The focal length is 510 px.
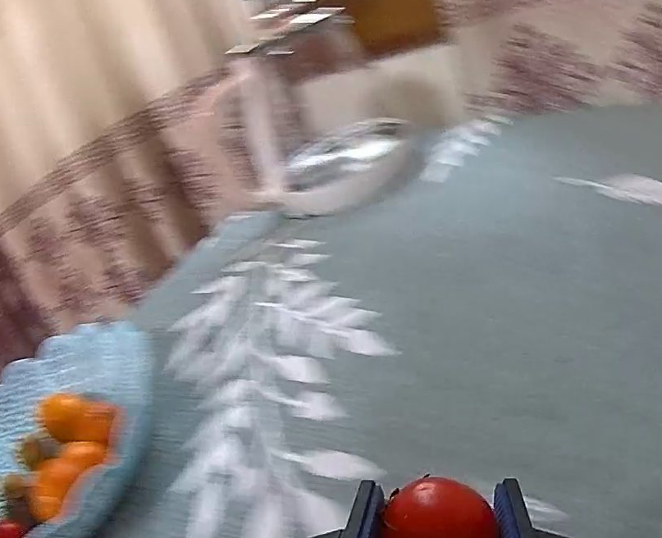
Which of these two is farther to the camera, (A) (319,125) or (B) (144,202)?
(B) (144,202)

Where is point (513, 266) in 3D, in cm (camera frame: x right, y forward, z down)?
(11.0, 29.4, -0.4)

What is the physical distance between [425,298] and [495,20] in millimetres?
381

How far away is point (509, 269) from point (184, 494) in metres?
0.230

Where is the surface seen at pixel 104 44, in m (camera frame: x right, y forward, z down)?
(-0.391, 0.728, -0.384)

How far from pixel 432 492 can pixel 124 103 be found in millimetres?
838

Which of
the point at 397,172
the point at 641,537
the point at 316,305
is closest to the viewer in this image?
the point at 641,537

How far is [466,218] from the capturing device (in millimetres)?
368

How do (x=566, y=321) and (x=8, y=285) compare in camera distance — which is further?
(x=8, y=285)

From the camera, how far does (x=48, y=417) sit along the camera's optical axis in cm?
32.6

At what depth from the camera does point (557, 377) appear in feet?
0.690

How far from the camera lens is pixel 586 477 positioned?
162 millimetres

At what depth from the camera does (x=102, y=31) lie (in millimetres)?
717

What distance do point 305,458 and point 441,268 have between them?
154mm

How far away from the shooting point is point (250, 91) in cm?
45.7

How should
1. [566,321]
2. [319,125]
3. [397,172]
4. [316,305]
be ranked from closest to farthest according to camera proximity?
[566,321] < [316,305] < [397,172] < [319,125]

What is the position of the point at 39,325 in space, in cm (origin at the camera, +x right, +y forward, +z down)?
(-90.3, 136.3, 12.4)

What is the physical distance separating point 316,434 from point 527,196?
0.777ft

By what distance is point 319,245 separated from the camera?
1.418 ft

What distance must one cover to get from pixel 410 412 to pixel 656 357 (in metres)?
0.121

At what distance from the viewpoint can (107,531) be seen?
0.816 feet

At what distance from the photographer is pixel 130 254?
0.917 metres

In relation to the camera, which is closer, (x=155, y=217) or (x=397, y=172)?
(x=397, y=172)
